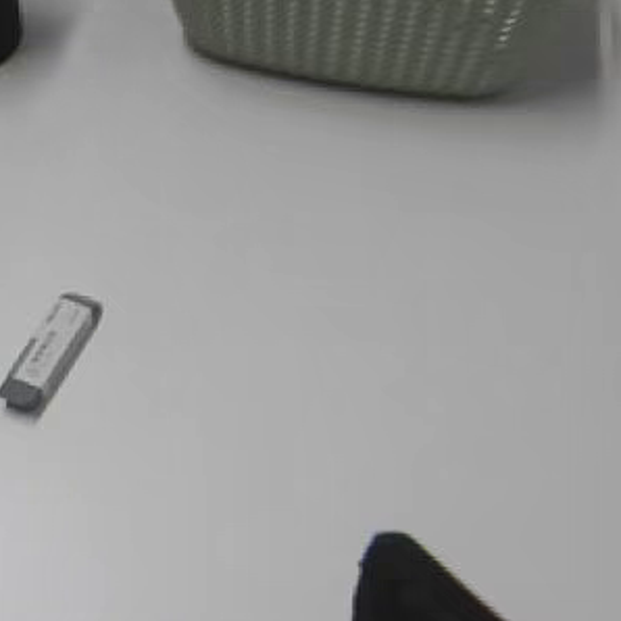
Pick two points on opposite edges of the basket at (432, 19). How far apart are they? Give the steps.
Physical span ≈ 17.1 cm
Opposite edges: (182, 20), (555, 20)
Span in the image = 555 − 182 = 373 px
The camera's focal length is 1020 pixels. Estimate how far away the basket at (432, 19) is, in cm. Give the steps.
Distance from the camera = focal length × physical span ÷ span in the image = 1020 × 17.1 ÷ 373 = 46.8 cm
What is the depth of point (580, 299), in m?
0.423
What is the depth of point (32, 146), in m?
0.478
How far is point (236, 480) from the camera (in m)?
0.376
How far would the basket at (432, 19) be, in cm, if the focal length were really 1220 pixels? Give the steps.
Distance from the camera = focal length × physical span ÷ span in the image = 1220 × 17.1 ÷ 373 = 55.9 cm
